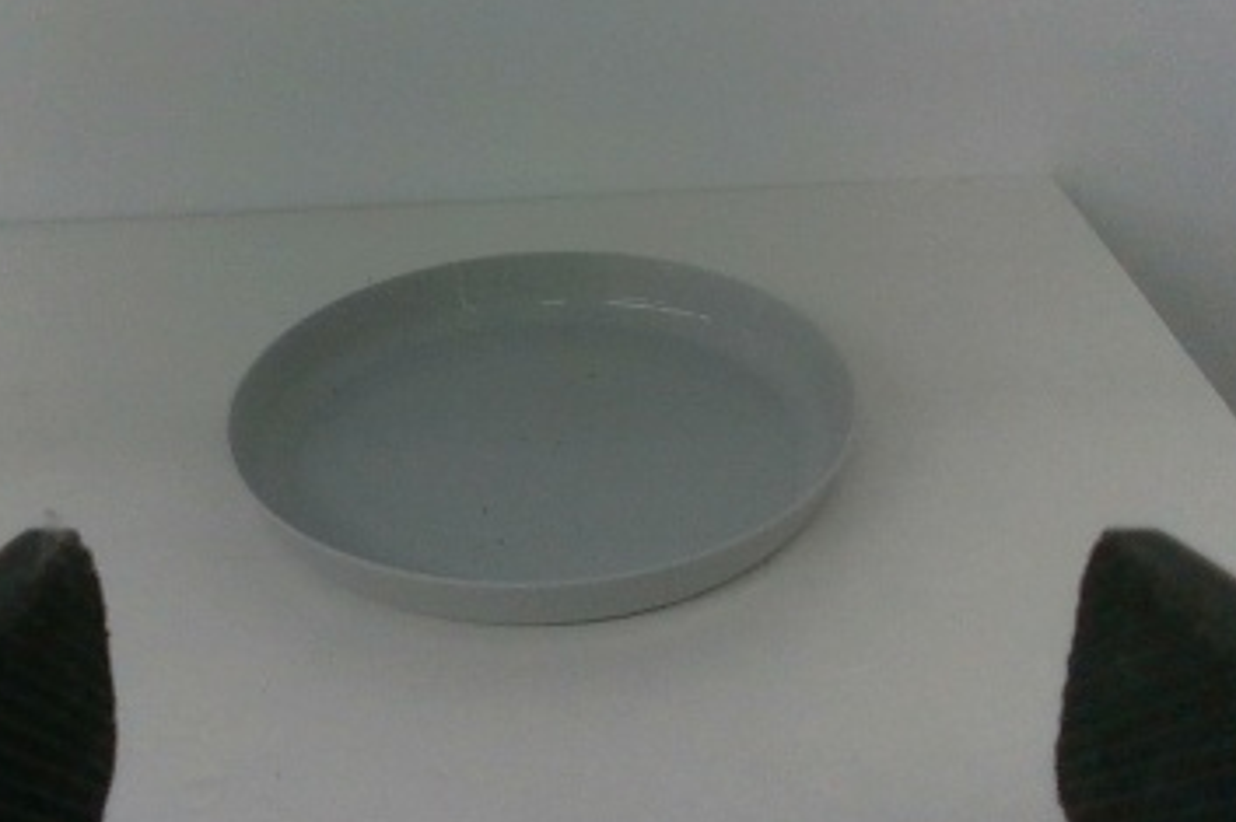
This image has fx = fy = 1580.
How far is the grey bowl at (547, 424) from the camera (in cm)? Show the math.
Actual size ≈ 18.3 cm
Opposite edges: (232, 437), (849, 437)
Apparent size = 849 - 232 = 617 px
Depth = focal length * actual size / apparent size = 1580 * 18.3 / 617 = 46.9 cm
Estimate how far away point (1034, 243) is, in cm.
60.7
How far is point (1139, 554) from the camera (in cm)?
10.9
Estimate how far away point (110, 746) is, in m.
0.12
